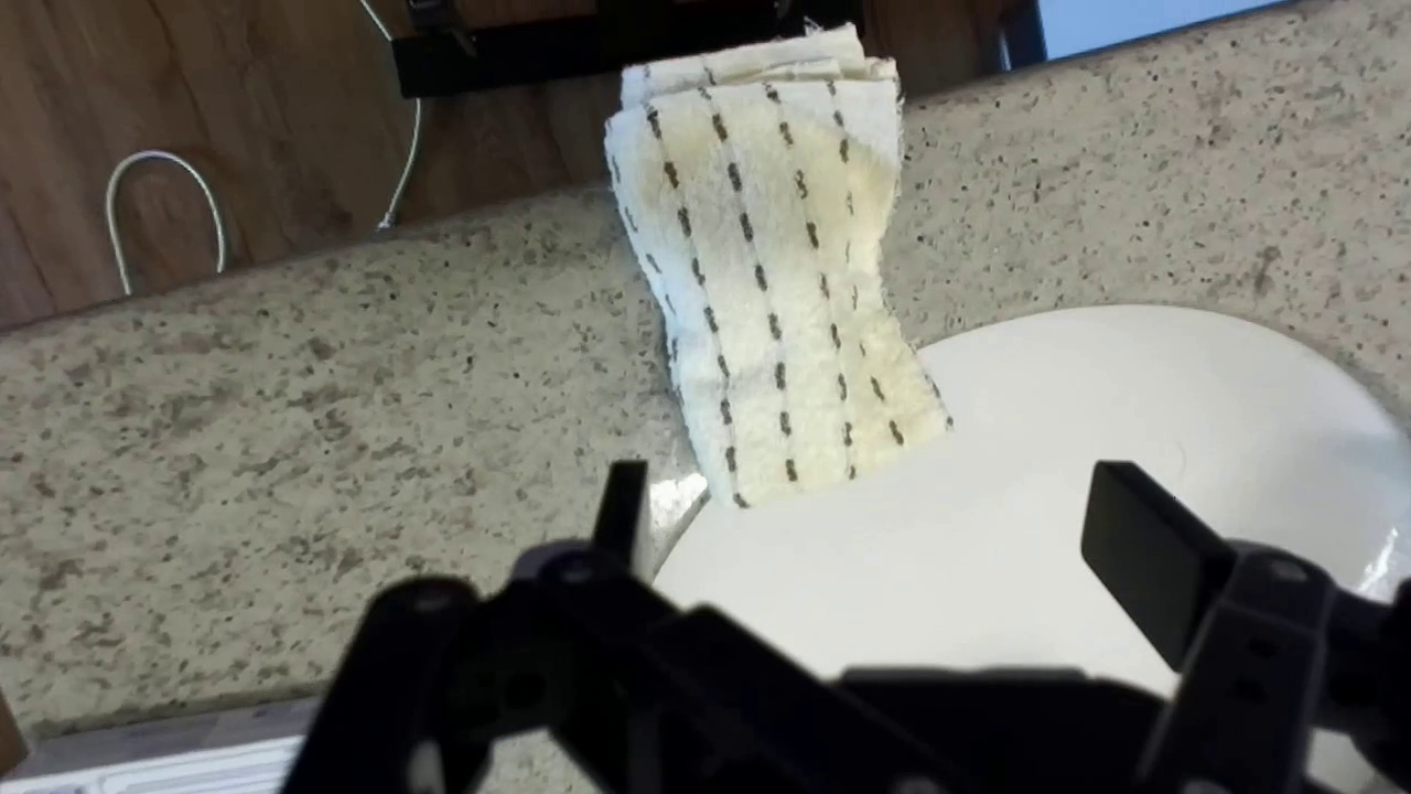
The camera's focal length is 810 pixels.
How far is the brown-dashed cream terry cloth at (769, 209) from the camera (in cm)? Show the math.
Physical span ≈ 15.9 cm
Opposite edges: (739, 49), (821, 487)
Span in pixels = √((821 - 739)² + (487 - 49)²) = 446 px
Depth = focal length × physical span / span in pixels = 810 × 15.9 / 446 = 28.9 cm
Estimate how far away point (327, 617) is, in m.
0.34
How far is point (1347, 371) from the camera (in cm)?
36.5
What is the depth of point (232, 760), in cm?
30.9
